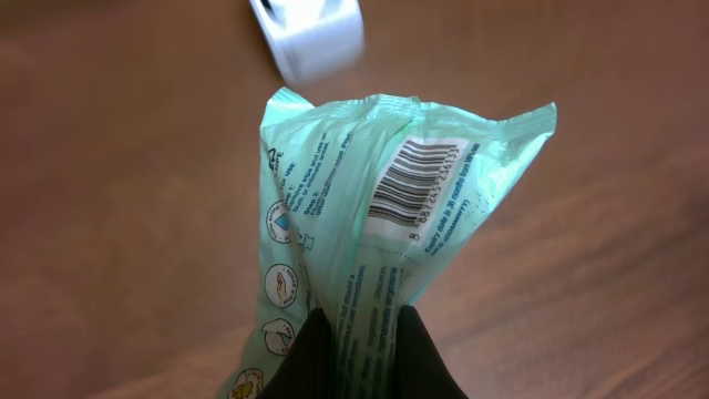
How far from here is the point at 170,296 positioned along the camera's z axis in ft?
1.040

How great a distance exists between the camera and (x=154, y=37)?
0.350 m

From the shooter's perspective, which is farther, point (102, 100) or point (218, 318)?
point (102, 100)

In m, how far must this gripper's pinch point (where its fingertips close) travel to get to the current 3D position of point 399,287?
0.024

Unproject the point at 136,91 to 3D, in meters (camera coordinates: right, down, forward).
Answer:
(-0.210, -0.105, 0.342)

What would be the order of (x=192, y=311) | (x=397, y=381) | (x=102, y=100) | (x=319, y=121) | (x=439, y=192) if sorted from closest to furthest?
(x=397, y=381) < (x=439, y=192) < (x=319, y=121) < (x=192, y=311) < (x=102, y=100)

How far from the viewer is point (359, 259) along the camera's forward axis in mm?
83

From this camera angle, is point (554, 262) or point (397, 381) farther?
point (554, 262)

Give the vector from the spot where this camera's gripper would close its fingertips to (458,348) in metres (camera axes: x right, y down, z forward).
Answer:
(0.092, 0.098, 0.225)

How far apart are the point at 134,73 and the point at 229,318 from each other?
0.250 m

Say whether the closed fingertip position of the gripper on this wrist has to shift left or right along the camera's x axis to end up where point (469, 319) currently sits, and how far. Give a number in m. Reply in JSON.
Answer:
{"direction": "right", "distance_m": 0.103}

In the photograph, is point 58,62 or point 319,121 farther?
point 58,62

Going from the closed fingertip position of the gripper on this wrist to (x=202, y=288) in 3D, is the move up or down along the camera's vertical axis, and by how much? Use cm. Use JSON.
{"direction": "down", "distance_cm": 4.5}

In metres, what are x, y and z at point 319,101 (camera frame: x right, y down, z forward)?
(-0.035, -0.096, 0.348)

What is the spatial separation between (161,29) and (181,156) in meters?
0.132

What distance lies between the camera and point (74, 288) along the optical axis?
315mm

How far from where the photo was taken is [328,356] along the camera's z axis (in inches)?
3.08

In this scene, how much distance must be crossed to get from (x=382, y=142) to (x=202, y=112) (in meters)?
0.297

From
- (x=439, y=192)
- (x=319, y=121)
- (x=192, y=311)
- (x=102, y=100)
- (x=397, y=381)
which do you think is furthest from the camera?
(x=102, y=100)

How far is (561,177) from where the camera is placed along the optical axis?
1.131 feet

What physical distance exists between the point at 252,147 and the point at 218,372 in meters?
0.202

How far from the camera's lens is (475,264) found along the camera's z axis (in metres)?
0.331

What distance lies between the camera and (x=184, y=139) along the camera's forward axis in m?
0.337

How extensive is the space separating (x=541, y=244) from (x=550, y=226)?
0.019 m

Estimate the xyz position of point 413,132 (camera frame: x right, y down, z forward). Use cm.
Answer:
(1.5, -1.8, 9.7)

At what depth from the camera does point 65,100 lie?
33.8 cm

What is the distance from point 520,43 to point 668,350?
0.322m
